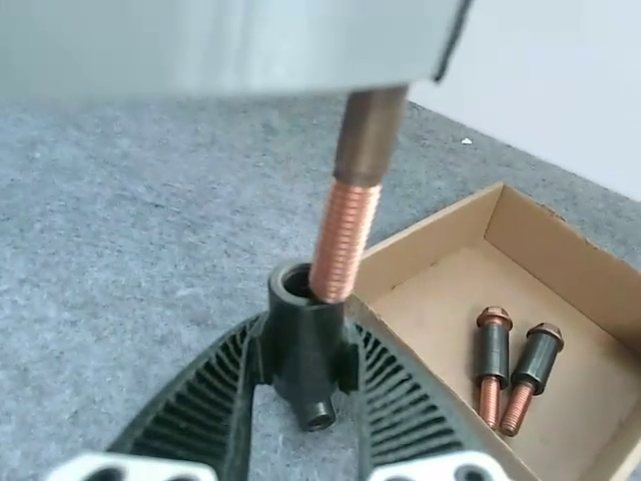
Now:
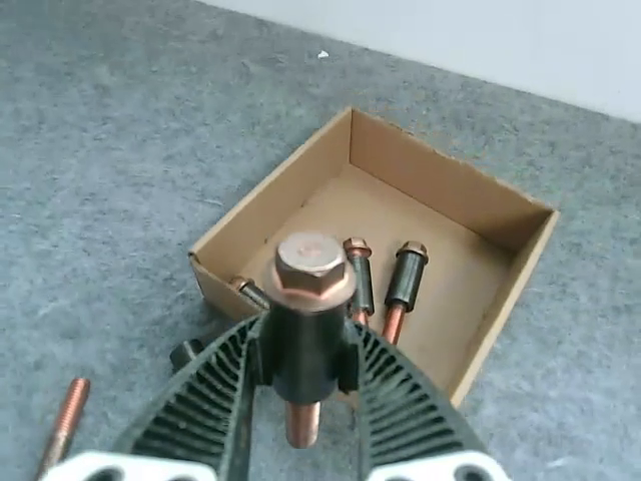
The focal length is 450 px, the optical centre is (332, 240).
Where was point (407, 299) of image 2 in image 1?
[537, 378]
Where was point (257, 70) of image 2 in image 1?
[404, 142]
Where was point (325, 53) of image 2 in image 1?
[468, 140]
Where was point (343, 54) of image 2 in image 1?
[485, 145]
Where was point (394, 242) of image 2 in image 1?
[523, 323]
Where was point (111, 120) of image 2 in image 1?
[271, 154]
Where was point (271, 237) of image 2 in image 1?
[398, 286]
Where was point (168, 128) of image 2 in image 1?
[318, 171]
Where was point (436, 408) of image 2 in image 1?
on the gripper
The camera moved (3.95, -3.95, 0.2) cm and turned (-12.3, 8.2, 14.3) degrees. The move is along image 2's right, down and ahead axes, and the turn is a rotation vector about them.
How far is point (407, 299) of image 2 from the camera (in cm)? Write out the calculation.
Match in image 1: (537, 378)
Lens distortion: small
Without the rotation = (537, 378) rotated by (12.3, -8.2, -14.3) degrees = (473, 232)
Disparity in y = 232 - 299 = -67 px
Pixels from centre = 232 - 240 = -8 px
Depth = (focal length * move down - pixels from centre * move ahead) / disparity = (450 * (-3.95) - (-8) * 0.2) / (-67) = (-1777.5 - (-1.6)) / (-67) = -1775.9 / (-67) = 26.5 cm
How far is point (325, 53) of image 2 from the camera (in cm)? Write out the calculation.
Match in image 1: (468, 140)
Lens distortion: small
Without the rotation = (468, 140) rotated by (12.3, -8.2, -14.3) degrees = (366, 12)
Disparity in x = 366 - 325 = 41 px
Pixels from centre = 366 - 332 = 34 px
Depth = (focal length * move right - pixels from centre * move ahead) / disparity = (450 * 3.95 - 34 * 0.2) / 41 = (1777.5 - 6.8) / 41 = 1770.7 / 41 = 43.2 cm
